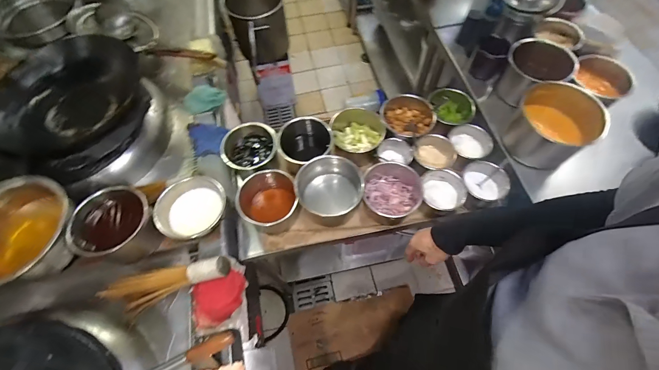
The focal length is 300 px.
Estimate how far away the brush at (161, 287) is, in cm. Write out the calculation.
Edges: (97, 295), (231, 262)
Real size across the view ≈ 33.6 cm
Apparent size = √((231 − 97)² + (295 − 262)²) = 138 px
Distance = focal length × real size ÷ apparent size = 300 × 33.6 ÷ 138 = 73.0 cm
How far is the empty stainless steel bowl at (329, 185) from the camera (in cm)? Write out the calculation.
Edges: (294, 185), (364, 185)
Real size across the view ≈ 18.9 cm
Apparent size = 364 − 294 = 70 px
Distance = focal length × real size ÷ apparent size = 300 × 18.9 ÷ 70 = 81.0 cm
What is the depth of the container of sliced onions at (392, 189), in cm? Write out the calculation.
Edges: (392, 161), (392, 224)
Real size across the view ≈ 17.1 cm
Apparent size = 224 − 161 = 63 px
Distance = focal length × real size ÷ apparent size = 300 × 17.1 ÷ 63 = 81.4 cm
